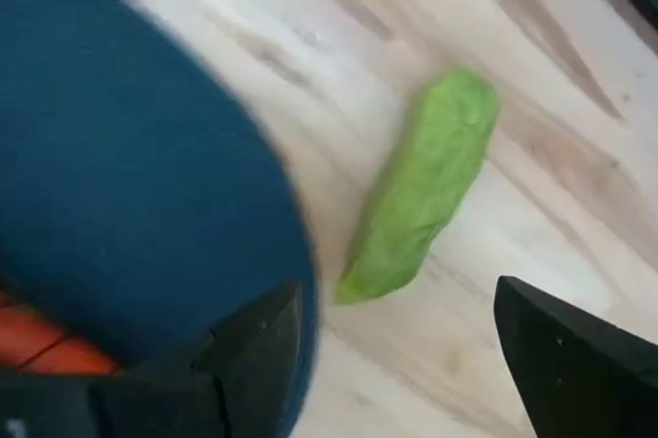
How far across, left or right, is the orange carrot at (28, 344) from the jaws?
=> It's 17.0 centimeters left.
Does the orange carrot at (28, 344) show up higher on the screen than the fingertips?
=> No.
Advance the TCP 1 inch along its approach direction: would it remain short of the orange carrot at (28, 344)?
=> yes
